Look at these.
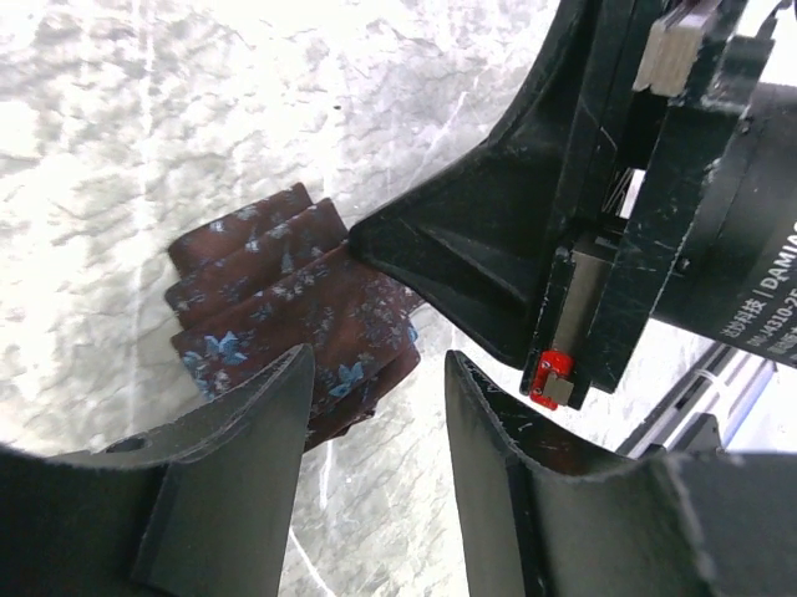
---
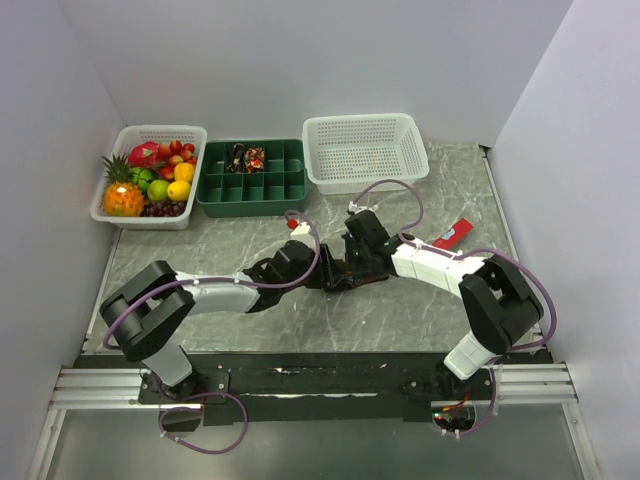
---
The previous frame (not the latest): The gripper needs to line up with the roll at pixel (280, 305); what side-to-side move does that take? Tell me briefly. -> Something like 3.4 centimetres left.
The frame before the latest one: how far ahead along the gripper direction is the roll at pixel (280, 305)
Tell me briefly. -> Roughly 2.3 centimetres ahead of the tips.
